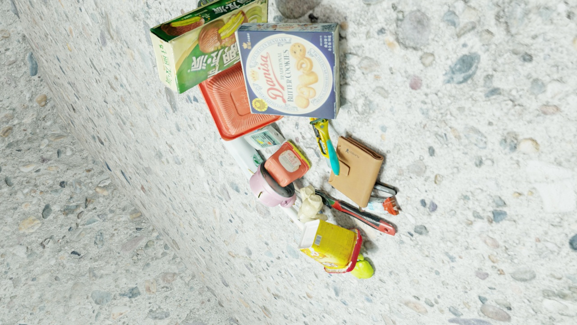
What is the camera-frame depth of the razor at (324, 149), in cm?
86.3
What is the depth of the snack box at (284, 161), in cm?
102.4
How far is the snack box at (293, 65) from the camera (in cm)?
78.3
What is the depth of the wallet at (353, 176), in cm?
87.1
